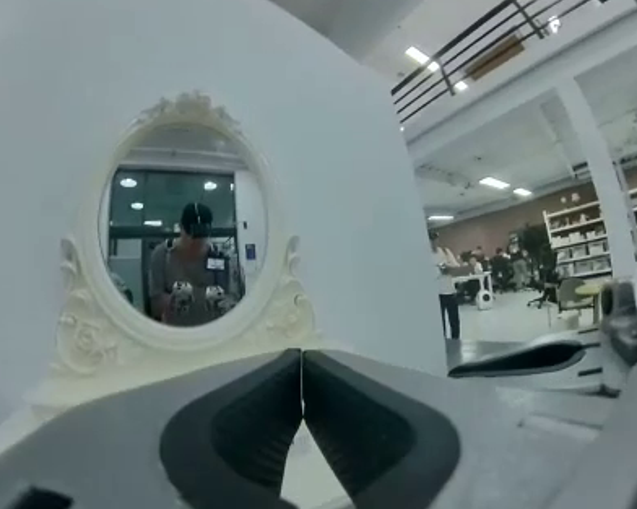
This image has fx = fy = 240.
What distance separates the spot at pixel (470, 244) from the camera? 5014 mm
How much distance separates the camera from the spot at pixel (207, 101)? 591 mm
Calculate the distance from the spot at pixel (470, 244) to the spot at pixel (189, 109). 5804 mm
distance camera the spot at pixel (99, 262) 449 mm
Depth to the spot at pixel (494, 113), please. 2159 mm
Which lies at the greater depth: the spot at pixel (189, 109) or the spot at pixel (528, 244)? The spot at pixel (528, 244)
What's the depth to the spot at pixel (379, 101)? 1147 mm
